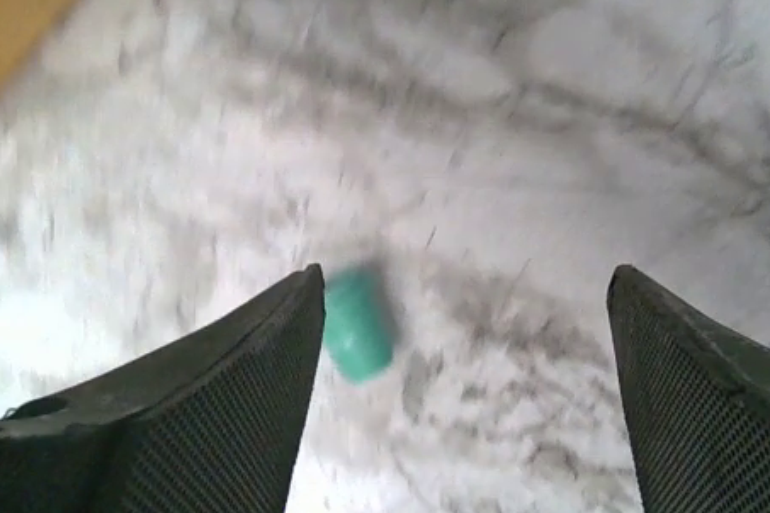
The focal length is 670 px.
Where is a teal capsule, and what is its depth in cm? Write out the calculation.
Position in the image: (357, 338)
Edges: (341, 273), (367, 379)
Apparent size = √((367 − 341)² + (379 − 273)²) = 109 px
Real size ≈ 5.1 cm
Distance from the camera = focal length × real size ÷ apparent size = 670 × 5.1 ÷ 109 = 31.3 cm
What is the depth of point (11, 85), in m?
0.31
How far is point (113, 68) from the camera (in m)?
0.31
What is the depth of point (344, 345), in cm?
29.4
